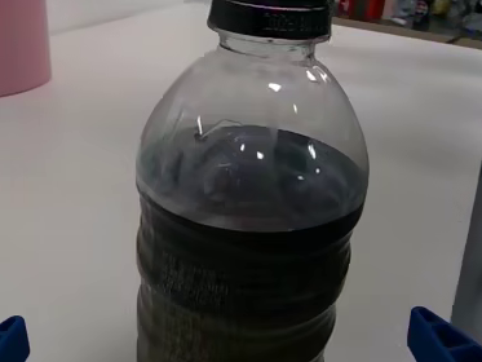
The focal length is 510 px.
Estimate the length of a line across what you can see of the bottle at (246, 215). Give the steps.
Actual size ≈ 6.1 cm
Edge pixels: (141, 215), (359, 215)
Size in pixels = 359 − 141 = 218 px
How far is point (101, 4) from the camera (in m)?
0.83
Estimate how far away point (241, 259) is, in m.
0.13
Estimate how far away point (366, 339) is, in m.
0.25
